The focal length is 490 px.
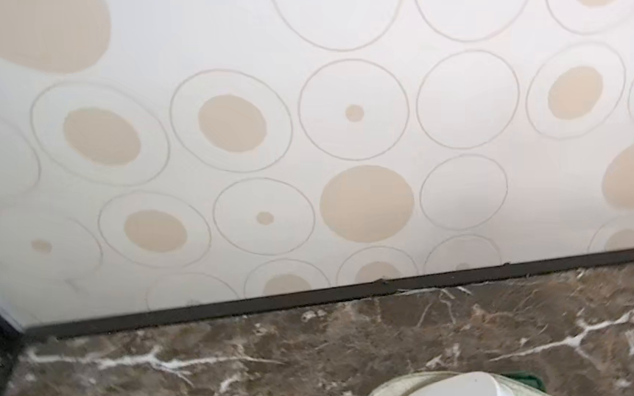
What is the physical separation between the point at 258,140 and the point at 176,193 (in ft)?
0.343

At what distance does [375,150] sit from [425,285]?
6.91 inches

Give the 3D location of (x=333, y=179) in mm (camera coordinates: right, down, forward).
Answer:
(23, -16, 545)

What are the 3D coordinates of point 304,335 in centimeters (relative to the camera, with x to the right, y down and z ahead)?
(-1.0, 14.6, 57.3)

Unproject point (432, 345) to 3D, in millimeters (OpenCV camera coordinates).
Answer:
(127, 153, 526)

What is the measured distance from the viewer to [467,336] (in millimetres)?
524

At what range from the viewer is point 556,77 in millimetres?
455

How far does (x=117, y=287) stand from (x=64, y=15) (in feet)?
0.989

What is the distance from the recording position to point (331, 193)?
557 millimetres

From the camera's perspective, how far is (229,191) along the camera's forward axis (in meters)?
0.559

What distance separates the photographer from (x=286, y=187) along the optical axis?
55.3 cm

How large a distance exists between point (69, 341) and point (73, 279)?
6.4cm

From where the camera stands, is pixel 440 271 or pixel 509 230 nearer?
pixel 509 230

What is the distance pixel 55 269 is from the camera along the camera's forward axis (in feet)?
2.070

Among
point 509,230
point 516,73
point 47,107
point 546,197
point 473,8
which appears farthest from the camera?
point 509,230

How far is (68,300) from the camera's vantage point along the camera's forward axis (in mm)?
664

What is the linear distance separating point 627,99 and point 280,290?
45.8 centimetres

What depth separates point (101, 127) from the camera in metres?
0.517

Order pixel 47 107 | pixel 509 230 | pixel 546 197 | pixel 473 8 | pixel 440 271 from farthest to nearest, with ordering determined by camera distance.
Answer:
pixel 440 271
pixel 509 230
pixel 546 197
pixel 47 107
pixel 473 8

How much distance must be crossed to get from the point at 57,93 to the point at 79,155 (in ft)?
0.197

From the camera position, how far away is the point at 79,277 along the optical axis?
0.640 meters

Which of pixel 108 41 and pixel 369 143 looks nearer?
pixel 108 41

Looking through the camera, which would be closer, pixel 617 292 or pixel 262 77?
pixel 262 77
